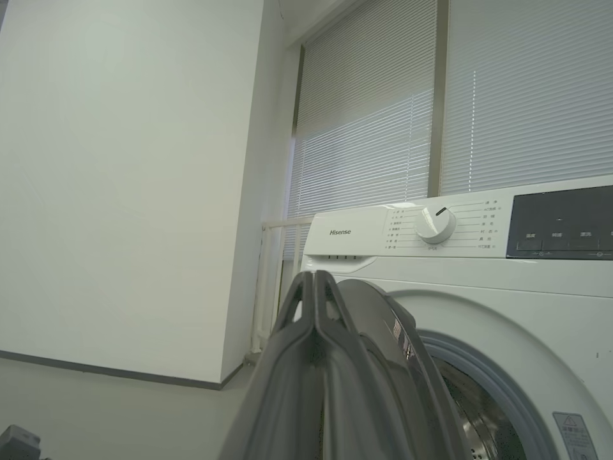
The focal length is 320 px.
**Question:** How far is the white wall column @ (107, 191) from where the picture was taken?
**Answer:** The camera is 4.8 feet from the white wall column @ (107, 191).

**Question:** Checking: how far is point (75, 294) from my camera right now?
**Answer:** 4.8 feet or so.

**Question:** Does point (203, 262) appear closer to the camera than point (465, 82) in this picture?
**Answer:** no

**Question:** Find the distance between point (55, 165) and the camera.
**Answer:** That's 4.9 feet.

**Question:** What distance separates point (244, 117) from the camera?
**Answer:** Estimated at 4.8 feet.

**Question:** How far does the camera sit from point (133, 294)?
**Answer:** I'd say 4.8 feet.

**Question:** Point (199, 120) — depth?
**Answer:** The depth is 4.9 feet.

